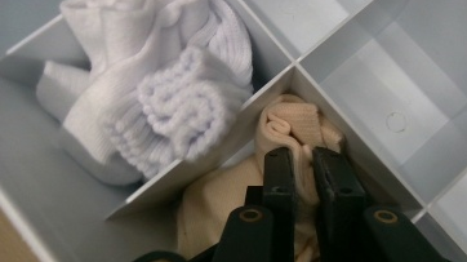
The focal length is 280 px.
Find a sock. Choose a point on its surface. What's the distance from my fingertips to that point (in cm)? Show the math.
Where the fingertips would meet: pixel (295, 166), depth ≈ 11.2 cm
Sock: pixel (63, 83), depth ≈ 9.6 cm
Ahead = object depth - fingertip depth = 9.6 - 11.2 = -1.6 cm
Right of the fingertips ≈ -8.1 cm
Down from the fingertips ≈ -2.9 cm
Total distance = √(ahead² + right² + down²) = √((-1.6)² + (-8.1)² + (-2.9)²) = 8.8 cm
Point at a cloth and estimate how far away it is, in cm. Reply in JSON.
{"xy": [294, 128], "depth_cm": 9.1}
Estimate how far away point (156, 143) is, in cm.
8.8
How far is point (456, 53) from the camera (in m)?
0.135
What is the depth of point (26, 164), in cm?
7.3
